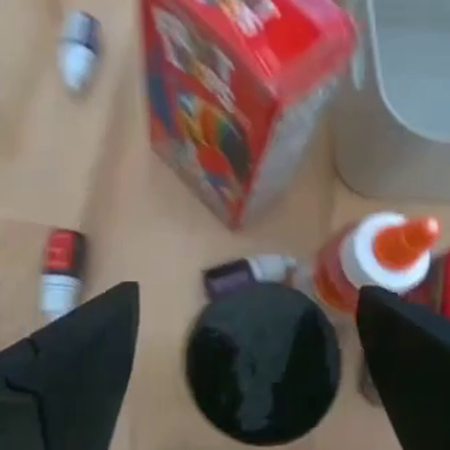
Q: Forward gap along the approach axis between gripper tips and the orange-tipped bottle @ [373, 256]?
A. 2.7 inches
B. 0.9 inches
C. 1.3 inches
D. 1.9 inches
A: D.
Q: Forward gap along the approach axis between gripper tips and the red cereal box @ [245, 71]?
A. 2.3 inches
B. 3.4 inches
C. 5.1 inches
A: A.
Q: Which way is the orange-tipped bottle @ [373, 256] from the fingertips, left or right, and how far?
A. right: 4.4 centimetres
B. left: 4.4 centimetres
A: A.
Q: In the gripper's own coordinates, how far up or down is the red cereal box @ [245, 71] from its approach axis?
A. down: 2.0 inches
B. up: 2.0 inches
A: B.
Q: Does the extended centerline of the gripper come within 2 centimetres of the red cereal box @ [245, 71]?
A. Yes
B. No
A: B.
